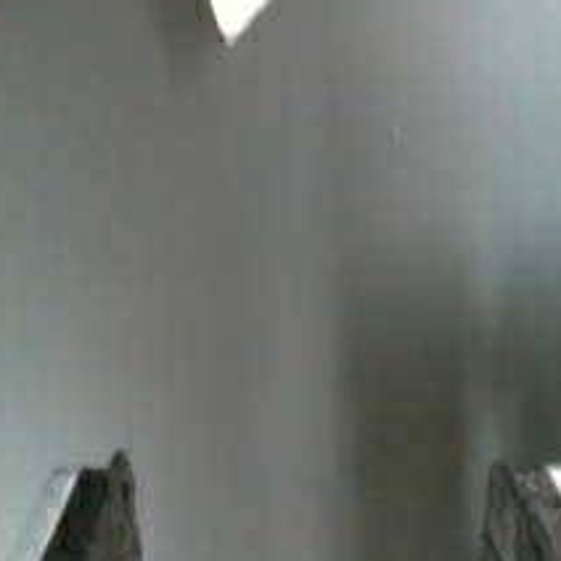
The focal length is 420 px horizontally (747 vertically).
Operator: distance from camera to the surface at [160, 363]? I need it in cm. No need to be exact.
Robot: 17 cm
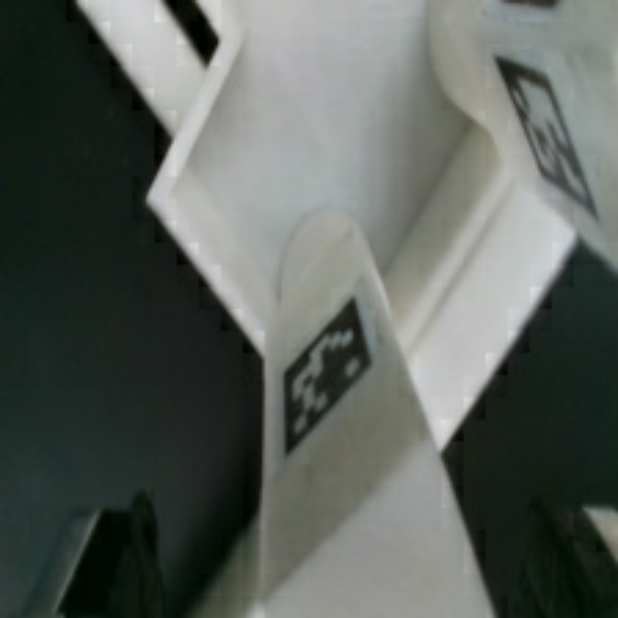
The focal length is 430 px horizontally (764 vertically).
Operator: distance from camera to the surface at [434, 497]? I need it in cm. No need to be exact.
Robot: 7 cm
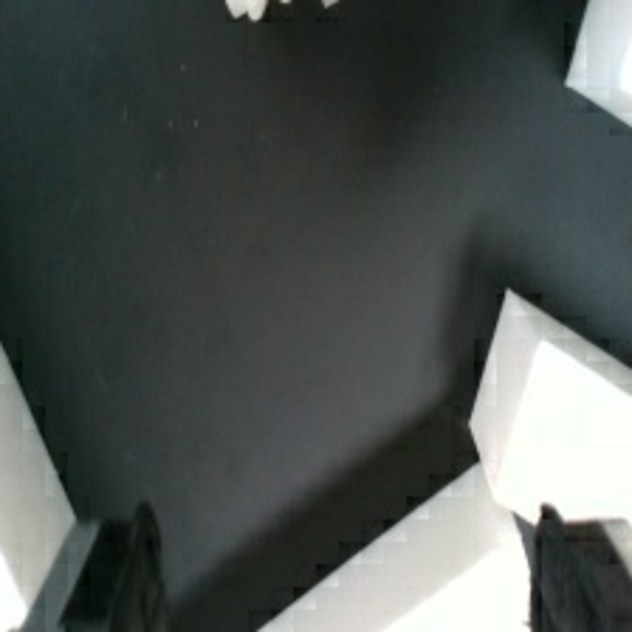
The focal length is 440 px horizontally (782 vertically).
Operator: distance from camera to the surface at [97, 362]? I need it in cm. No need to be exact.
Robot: 17 cm
